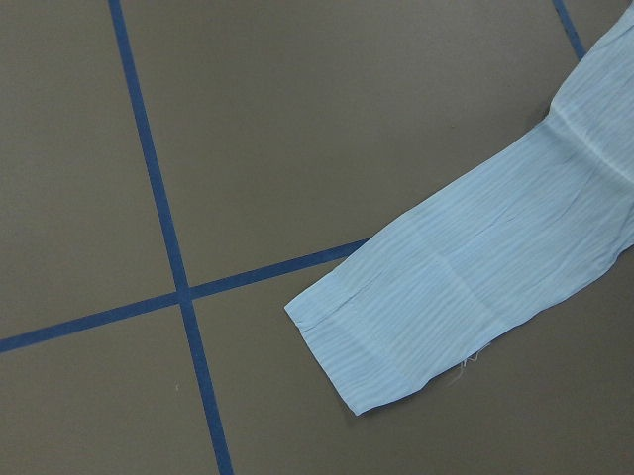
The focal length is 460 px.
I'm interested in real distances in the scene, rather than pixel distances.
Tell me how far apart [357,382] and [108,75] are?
1.077 feet

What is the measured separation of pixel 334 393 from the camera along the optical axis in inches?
13.89

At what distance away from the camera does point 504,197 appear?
1.278ft

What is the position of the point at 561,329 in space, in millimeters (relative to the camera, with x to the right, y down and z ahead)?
(197, 72, 372)

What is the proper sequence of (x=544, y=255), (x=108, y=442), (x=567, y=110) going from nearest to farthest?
(x=108, y=442)
(x=544, y=255)
(x=567, y=110)

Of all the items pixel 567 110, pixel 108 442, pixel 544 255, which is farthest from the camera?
pixel 567 110

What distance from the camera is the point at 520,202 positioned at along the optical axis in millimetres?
389

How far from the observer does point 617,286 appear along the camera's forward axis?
38.1 cm

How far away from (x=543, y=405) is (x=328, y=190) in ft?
0.788

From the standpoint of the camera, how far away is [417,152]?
39.5 cm

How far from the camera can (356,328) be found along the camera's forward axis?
361mm

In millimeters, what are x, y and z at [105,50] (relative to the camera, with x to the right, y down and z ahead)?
(-183, -164, 398)

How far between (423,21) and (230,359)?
341 mm

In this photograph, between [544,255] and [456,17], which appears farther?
[456,17]

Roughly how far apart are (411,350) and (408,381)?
2.3cm

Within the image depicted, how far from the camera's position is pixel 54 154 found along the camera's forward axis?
0.377 m

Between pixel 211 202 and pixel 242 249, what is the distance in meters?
0.047

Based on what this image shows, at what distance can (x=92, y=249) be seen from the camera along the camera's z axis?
36.4 cm

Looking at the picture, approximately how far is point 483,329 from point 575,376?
8.2 cm

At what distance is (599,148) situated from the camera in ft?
1.321

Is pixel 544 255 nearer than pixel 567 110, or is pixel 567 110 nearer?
pixel 544 255

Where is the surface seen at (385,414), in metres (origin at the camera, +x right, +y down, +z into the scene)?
(0.052, 0.133, 0.352)

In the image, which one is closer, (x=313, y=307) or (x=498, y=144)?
(x=313, y=307)
